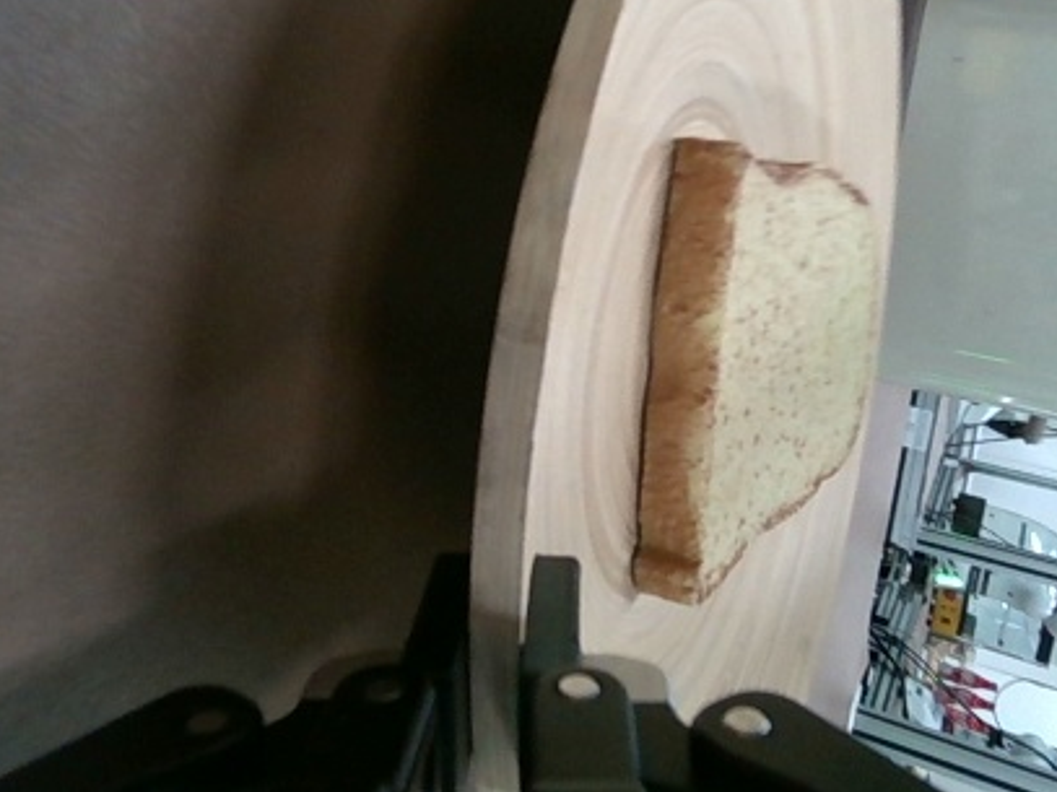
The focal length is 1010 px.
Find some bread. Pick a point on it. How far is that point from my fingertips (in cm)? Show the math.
Where the fingertips would meet: pixel (503, 654), depth: about 16.4 cm
Bread: pixel (762, 307), depth: about 25.0 cm
Forward = object depth - fingertip depth = 25.0 - 16.4 = 8.6 cm
Right of the fingertips: about 5.9 cm
Down from the fingertips: about -5.4 cm
Total distance = sqrt(forward^2 + right^2 + down^2) = sqrt(8.6^2 + 5.9^2 + (-5.4)^2) = 11.7 cm
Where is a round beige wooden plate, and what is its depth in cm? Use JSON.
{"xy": [733, 14], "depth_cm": 24.8}
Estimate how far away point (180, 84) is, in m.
0.122
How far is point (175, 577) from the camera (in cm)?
13.5
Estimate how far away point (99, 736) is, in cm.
10.9
